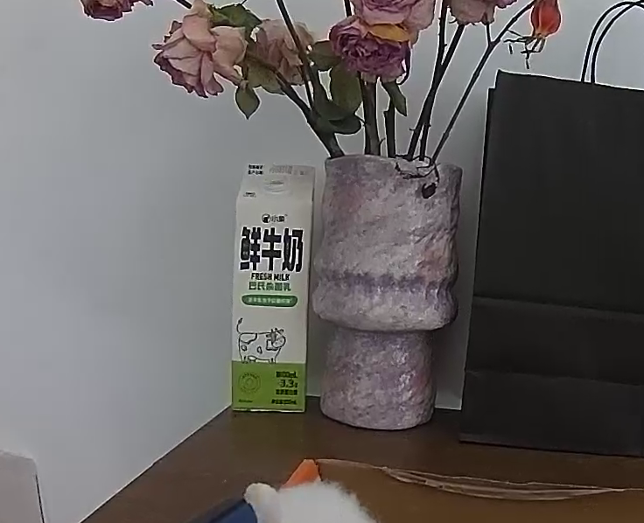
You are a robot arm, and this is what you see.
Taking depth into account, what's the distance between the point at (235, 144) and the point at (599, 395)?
18.1 inches.
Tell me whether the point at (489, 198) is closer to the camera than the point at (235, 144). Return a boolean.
True
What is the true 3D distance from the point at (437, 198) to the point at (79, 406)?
21.1 inches.
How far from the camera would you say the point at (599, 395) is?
20.3 inches.
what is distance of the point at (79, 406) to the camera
31.3 inches.
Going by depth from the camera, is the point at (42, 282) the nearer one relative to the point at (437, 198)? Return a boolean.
False
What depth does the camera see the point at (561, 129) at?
20.9 inches.
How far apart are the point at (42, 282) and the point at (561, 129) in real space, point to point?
25.3 inches.
